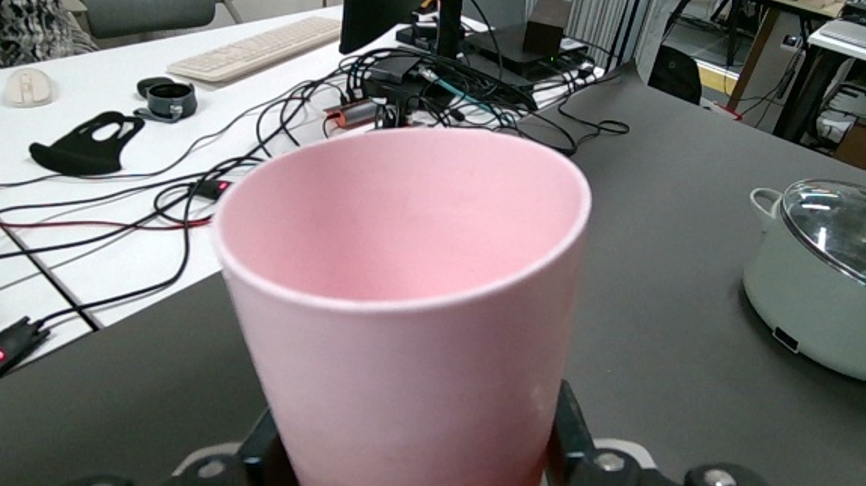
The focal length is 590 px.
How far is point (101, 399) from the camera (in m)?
0.527
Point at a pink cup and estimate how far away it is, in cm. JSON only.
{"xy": [407, 325], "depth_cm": 8.1}
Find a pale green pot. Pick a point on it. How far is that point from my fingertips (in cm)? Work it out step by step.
Where the fingertips would meet: at (429, 433), depth ≈ 16.4 cm
Pale green pot: at (860, 282), depth ≈ 59.7 cm
Forward = object depth - fingertip depth = 59.7 - 16.4 = 43.3 cm
Right of the fingertips ≈ 41.8 cm
Down from the fingertips ≈ 1.0 cm
Distance = sqrt(forward^2 + right^2 + down^2) = sqrt(43.3^2 + 41.8^2 + 1.0^2) = 60.2 cm
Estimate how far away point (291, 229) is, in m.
0.132
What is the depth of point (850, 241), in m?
0.642
